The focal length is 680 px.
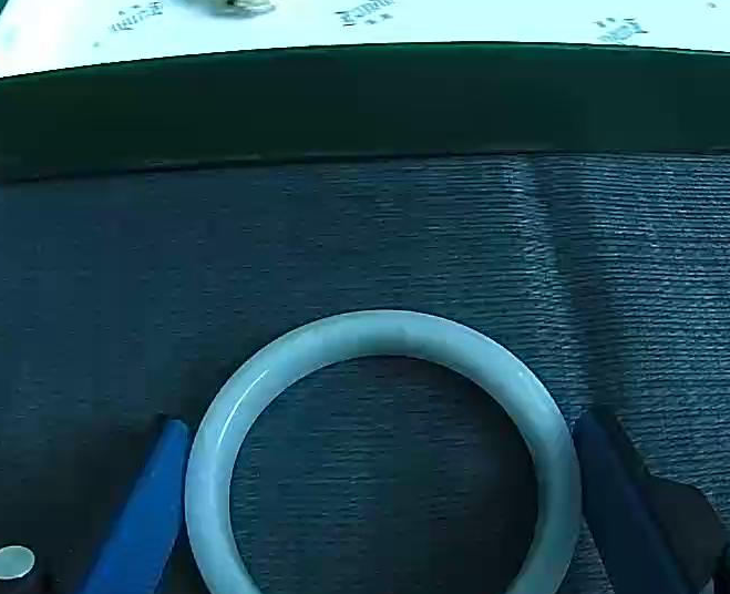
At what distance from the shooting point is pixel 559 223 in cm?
15.0

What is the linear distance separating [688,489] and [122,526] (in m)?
0.078

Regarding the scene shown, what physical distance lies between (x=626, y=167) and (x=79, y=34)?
0.546ft

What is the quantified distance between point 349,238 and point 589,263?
53 mm

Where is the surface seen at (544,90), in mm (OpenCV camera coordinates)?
(39, -45, 140)

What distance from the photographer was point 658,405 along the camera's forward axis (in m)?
0.126

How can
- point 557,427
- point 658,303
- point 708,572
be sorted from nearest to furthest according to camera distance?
point 708,572, point 557,427, point 658,303

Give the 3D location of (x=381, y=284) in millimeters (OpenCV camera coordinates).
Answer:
(3, -3, 142)

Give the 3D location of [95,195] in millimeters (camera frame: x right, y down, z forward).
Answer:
(-67, -24, 158)

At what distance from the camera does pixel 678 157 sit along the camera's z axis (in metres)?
0.159

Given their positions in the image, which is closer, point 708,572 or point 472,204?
point 708,572

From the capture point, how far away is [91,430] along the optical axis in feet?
0.418

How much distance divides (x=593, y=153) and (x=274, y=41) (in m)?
0.094

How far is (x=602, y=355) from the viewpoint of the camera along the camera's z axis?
13.2cm

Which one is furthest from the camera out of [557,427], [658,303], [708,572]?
[658,303]

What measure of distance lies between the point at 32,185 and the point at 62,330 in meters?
0.047

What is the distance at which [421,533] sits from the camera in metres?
0.116

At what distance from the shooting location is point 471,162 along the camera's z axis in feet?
0.522

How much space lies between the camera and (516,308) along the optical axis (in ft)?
0.455

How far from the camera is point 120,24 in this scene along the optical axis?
191 mm

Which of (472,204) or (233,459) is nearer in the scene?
(233,459)

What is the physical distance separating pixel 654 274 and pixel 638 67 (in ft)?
0.151

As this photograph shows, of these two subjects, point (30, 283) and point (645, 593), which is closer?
point (645, 593)
